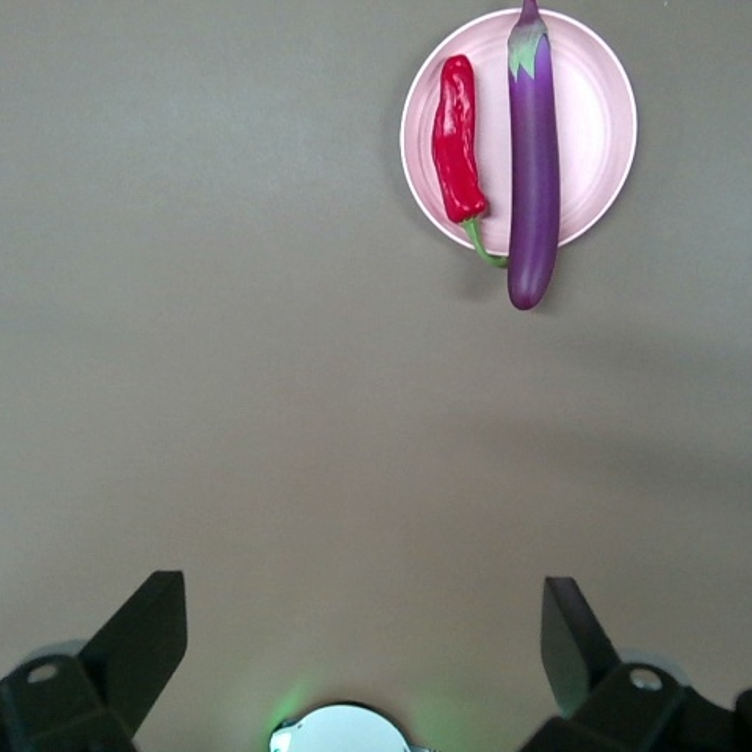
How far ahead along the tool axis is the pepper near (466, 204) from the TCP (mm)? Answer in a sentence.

The forward distance from the fingertips along the gripper's pointing direction to the pepper near (466, 204) is 378 millimetres.

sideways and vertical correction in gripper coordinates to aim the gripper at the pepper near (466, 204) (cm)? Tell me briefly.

It's 6.4 centimetres right and 18.4 centimetres up.

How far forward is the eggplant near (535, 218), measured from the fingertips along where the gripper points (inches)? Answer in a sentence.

Along the gripper's pointing direction, the eggplant near (535, 218) lies ahead of the fingertips by 13.6 inches.

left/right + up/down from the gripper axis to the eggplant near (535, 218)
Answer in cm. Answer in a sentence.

It's 11.7 centimetres right and 16.7 centimetres up in the gripper's frame.

